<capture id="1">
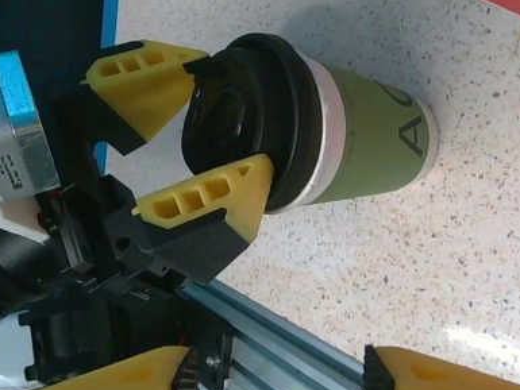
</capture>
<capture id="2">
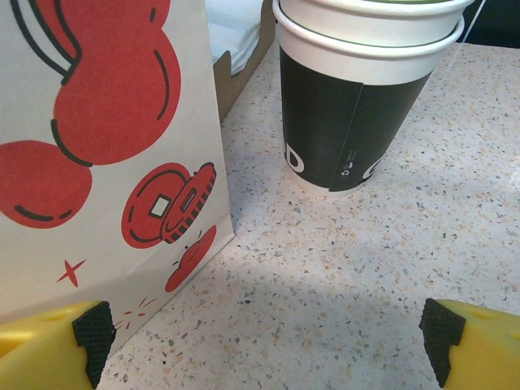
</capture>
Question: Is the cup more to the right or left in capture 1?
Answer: Right

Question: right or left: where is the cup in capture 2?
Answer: Right

